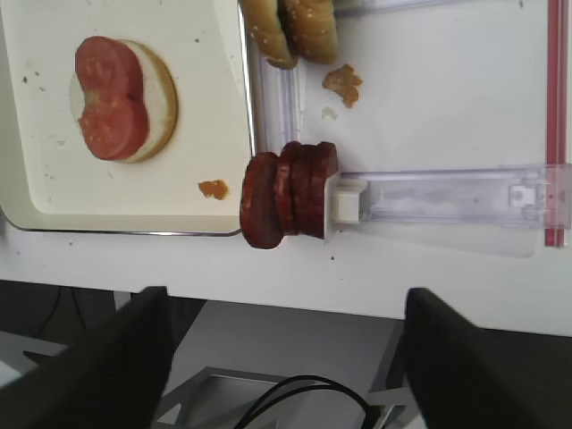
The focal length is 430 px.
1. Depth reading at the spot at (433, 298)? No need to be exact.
~0.11 m
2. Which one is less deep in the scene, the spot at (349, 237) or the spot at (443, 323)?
the spot at (443, 323)
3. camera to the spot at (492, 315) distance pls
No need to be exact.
~0.28 m
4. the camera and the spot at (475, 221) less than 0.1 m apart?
no
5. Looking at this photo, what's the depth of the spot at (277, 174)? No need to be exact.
~0.26 m
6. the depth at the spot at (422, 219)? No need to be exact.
~0.29 m
